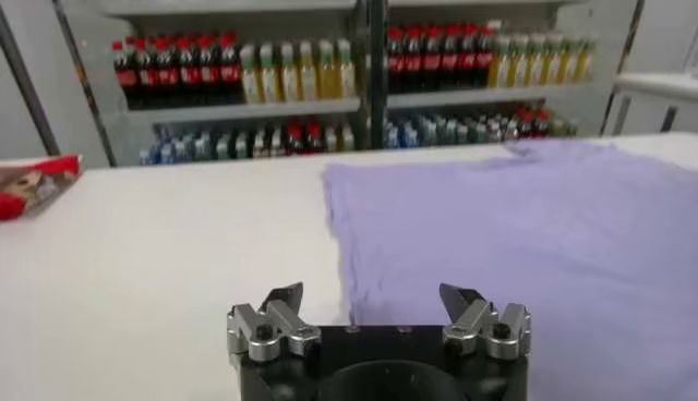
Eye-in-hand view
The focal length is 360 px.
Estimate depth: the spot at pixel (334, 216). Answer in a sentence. The range from the camera to the spot at pixel (334, 216) is 47.0 cm.
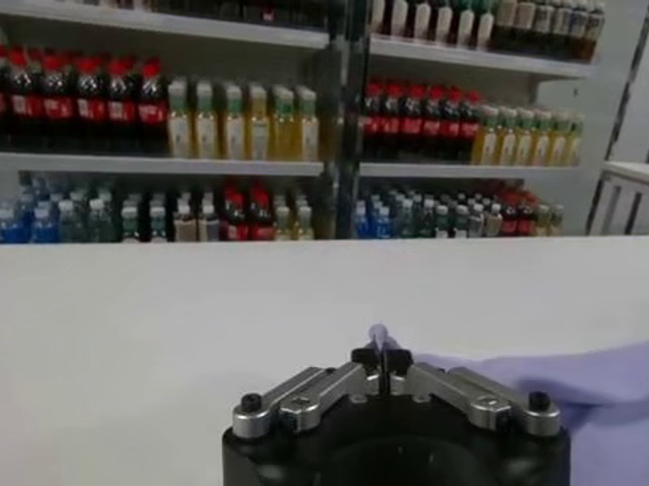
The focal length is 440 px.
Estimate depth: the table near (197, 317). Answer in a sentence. The range from the camera to the table near (197, 317) is 39.0 cm.
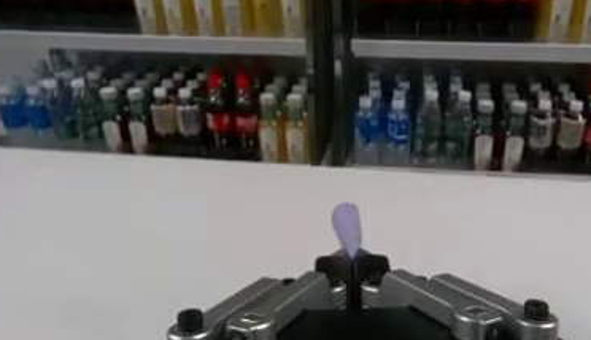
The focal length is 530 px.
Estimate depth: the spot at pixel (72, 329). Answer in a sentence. The range from the camera to the spot at pixel (72, 329) is 36.0 cm.
